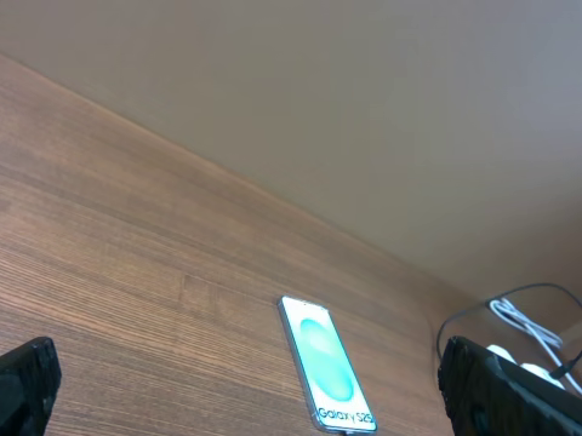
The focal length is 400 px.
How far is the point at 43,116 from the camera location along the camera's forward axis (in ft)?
1.40

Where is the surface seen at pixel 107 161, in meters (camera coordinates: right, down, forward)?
(-0.212, -0.065, 0.435)

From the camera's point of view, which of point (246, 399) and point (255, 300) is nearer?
point (246, 399)

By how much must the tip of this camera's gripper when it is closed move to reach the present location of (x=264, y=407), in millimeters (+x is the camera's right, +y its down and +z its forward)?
(-11, 115, 211)

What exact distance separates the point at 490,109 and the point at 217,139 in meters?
0.43

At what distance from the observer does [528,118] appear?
658 millimetres

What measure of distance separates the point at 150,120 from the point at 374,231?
0.43 meters

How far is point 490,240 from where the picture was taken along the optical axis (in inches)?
31.16

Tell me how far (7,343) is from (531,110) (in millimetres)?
739

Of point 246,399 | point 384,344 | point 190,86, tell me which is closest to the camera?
point 246,399

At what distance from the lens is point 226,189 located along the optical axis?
56.5 cm

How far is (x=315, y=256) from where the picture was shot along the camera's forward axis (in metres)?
0.57

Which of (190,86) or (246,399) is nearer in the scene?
(246,399)

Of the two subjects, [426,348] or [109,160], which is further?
[426,348]

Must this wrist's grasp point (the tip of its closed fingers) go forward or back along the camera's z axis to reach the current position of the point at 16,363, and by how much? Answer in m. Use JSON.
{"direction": "back", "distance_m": 0.021}

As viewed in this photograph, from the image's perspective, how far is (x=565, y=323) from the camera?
95.0 cm

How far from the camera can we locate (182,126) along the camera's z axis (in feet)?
1.89

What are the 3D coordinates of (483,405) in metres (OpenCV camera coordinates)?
(0.040, 0.039, 0.086)

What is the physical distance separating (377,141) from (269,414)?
46.1 cm

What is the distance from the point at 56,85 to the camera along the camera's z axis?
50.1cm

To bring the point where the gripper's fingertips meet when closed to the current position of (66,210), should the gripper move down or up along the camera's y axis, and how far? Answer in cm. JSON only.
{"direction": "up", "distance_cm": 4.1}

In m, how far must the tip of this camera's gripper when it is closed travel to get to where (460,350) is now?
0.05

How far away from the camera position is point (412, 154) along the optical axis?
0.66 metres

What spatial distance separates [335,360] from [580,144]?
0.59 meters

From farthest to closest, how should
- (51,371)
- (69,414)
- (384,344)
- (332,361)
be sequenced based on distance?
(384,344)
(332,361)
(69,414)
(51,371)

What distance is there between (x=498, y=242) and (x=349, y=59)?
1.569ft

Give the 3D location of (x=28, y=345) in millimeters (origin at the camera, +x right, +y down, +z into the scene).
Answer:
(-57, 28, 80)
